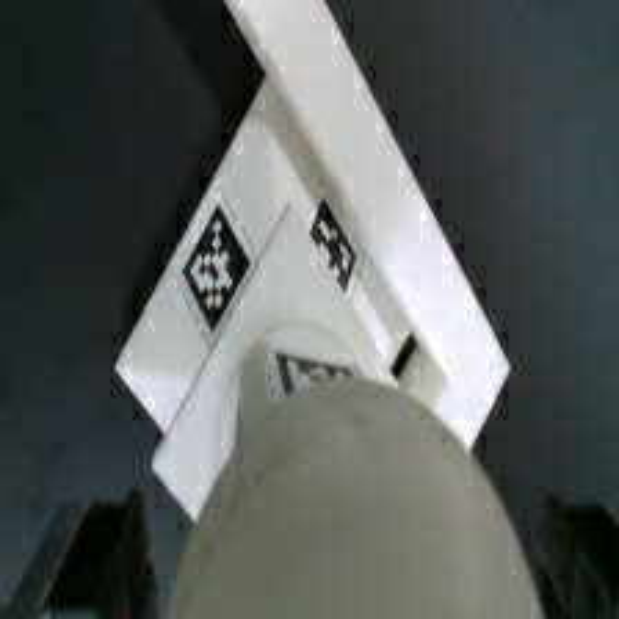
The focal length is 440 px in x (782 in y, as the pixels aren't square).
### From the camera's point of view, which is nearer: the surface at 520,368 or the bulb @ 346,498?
the bulb @ 346,498

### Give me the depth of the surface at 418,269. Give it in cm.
16.1 centimeters

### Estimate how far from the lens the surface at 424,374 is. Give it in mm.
173 millimeters

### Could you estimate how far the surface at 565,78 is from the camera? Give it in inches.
7.7 inches

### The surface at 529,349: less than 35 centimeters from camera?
yes

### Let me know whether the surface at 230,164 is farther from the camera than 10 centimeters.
yes

